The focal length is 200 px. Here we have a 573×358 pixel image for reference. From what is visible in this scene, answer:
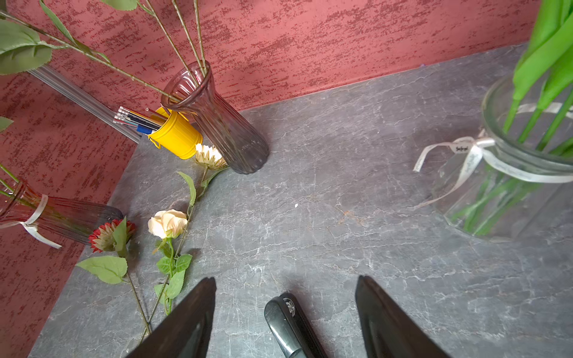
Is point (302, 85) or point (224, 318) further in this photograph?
point (302, 85)

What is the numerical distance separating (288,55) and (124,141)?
2.332ft

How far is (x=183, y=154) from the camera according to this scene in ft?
1.915

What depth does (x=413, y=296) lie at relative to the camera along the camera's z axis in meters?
0.266

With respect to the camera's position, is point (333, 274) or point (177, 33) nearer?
point (333, 274)

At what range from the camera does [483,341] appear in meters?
0.226

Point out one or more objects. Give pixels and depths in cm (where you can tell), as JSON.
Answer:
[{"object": "black stapler", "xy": [291, 325], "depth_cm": 25.5}, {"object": "clear vase", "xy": [511, 173]}]

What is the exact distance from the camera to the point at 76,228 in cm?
49.5

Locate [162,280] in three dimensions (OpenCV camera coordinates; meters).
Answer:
(-0.261, 0.213, 0.435)

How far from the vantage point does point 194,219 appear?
48.0 centimetres

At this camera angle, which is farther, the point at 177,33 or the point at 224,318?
the point at 177,33

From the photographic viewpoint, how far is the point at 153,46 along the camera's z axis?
49.0 centimetres

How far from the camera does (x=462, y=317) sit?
24.1cm

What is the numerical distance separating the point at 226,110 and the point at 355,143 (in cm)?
25.5

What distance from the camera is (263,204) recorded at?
422 mm

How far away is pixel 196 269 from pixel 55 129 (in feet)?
2.040

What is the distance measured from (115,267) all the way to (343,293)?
1.606 ft

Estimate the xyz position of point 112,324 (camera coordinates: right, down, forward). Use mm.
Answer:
(-369, 301, 434)
